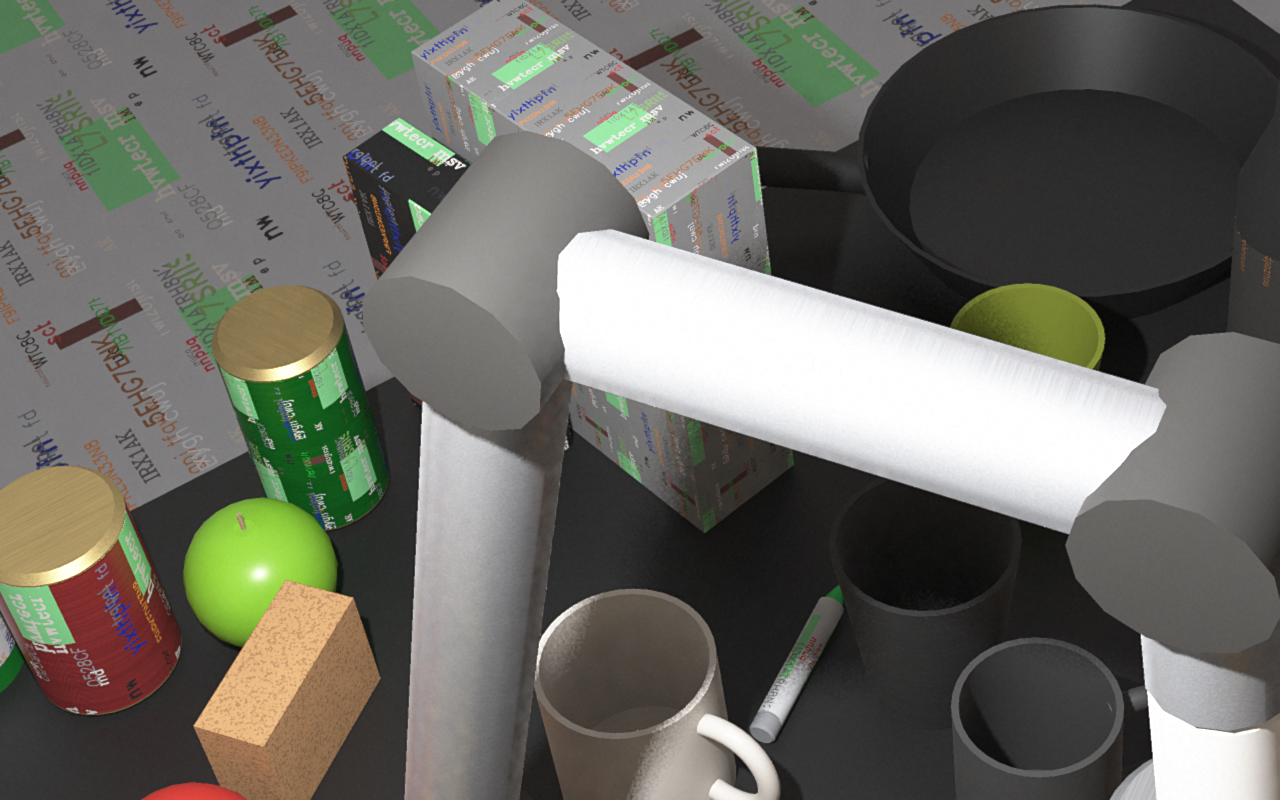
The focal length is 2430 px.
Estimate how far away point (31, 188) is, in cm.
281.6
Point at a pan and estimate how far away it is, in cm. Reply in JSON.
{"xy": [1059, 154], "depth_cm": 138.5}
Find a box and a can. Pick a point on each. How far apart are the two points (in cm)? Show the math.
Box: at (289, 696), depth ≈ 111.2 cm
Can: at (83, 591), depth ≈ 113.4 cm
Offset across the image ≈ 10.9 cm
Depth offset = 113.4 - 111.2 = 2.2 cm
Straight-line distance = sqrt(offset across the image^2 + depth offset^2) = sqrt(10.9^2 + 2.2^2) = 11.1 cm
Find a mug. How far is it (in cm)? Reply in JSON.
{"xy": [1040, 724], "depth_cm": 108.2}
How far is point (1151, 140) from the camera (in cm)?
138.4
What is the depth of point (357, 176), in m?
1.19
